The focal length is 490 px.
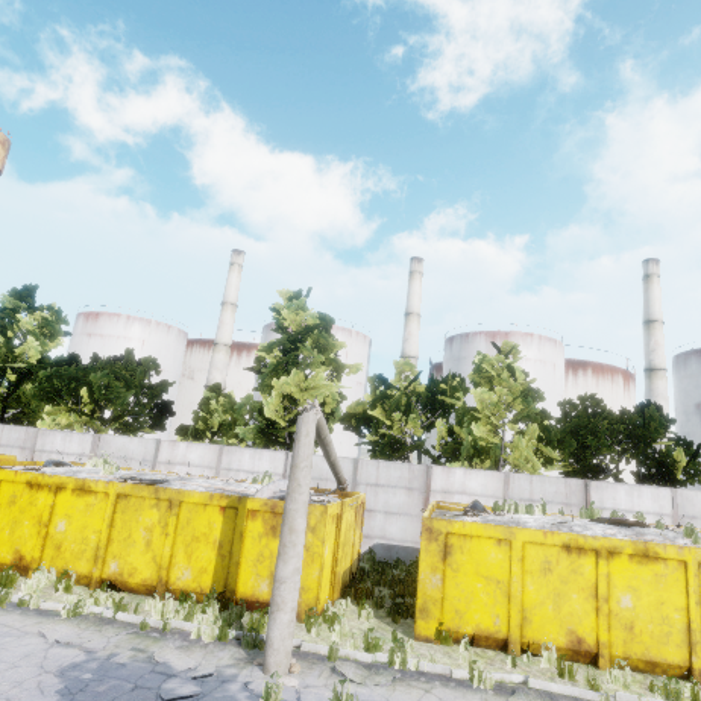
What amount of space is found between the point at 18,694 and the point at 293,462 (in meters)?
5.24

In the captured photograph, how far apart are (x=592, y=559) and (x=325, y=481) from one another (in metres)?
10.9

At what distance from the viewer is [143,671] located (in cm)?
881

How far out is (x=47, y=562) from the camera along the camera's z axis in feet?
44.1

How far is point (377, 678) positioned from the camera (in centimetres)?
899

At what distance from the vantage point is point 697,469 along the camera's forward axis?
19630mm

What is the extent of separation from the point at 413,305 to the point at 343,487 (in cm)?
4036

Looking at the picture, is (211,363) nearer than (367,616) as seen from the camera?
No

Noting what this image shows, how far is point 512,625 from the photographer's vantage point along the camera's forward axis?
10.6 m

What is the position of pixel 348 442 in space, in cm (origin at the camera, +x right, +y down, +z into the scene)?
(2, 1006, 5318)

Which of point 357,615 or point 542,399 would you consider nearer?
point 357,615

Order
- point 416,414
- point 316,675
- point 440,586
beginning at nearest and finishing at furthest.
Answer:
point 316,675 < point 440,586 < point 416,414

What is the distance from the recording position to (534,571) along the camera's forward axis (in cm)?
1077

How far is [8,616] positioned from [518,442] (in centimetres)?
1667

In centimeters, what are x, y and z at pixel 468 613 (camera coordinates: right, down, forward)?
(269, 594, 1091)

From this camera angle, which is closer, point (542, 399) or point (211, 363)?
point (542, 399)

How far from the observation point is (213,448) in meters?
21.0

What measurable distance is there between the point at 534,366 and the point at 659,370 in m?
11.3

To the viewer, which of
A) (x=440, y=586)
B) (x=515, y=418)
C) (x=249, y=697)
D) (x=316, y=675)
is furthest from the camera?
(x=515, y=418)

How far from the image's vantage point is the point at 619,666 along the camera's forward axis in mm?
10129

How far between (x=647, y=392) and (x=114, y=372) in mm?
44469

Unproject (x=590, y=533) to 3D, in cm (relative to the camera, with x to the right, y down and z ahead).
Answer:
(591, 448, 1156)

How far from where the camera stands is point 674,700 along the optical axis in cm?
855
